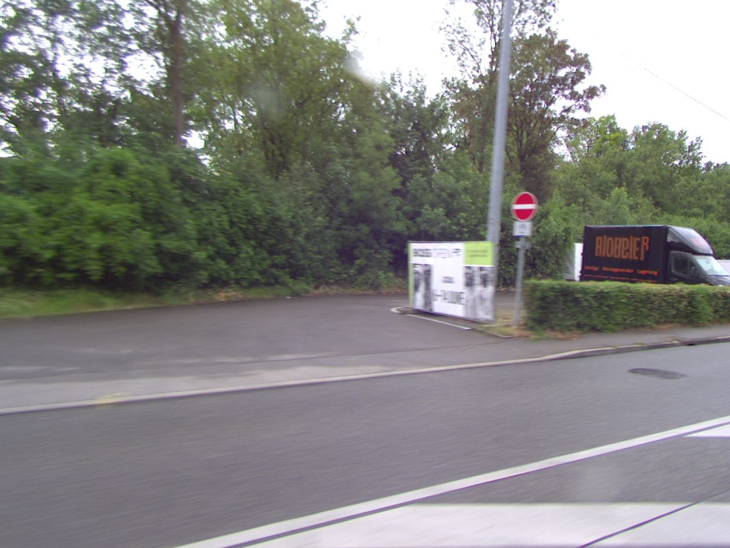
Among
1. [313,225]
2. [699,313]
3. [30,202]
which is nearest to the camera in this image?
[699,313]

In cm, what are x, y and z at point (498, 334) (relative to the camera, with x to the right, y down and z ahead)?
(275, 120, 982)

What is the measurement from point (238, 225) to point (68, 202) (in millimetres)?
5486

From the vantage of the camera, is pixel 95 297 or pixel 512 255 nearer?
pixel 95 297

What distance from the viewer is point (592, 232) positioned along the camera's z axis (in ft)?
65.3

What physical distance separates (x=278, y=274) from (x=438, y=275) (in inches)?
377

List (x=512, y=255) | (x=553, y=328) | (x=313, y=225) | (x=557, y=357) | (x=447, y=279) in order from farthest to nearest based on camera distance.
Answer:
(x=512, y=255) → (x=313, y=225) → (x=447, y=279) → (x=553, y=328) → (x=557, y=357)

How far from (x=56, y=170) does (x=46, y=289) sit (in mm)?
3202

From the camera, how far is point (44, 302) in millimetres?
13086

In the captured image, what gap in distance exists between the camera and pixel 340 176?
941 inches

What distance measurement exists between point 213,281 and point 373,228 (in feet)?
28.9

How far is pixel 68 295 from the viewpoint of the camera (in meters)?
13.9

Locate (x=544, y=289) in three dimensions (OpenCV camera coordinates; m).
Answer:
(3.87, 0.33, 10.24)

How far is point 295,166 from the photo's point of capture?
21479mm

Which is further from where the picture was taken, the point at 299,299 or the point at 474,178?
the point at 474,178

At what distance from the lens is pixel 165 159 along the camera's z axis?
18687 mm

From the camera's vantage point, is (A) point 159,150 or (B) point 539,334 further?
(A) point 159,150

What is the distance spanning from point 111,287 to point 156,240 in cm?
186

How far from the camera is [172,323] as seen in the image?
35.4 ft

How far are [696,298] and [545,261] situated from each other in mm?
15026

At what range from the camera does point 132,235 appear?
14.9 m

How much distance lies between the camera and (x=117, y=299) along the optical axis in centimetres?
1475

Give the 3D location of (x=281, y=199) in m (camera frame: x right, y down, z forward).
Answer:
(-3.33, -2.89, 20.22)
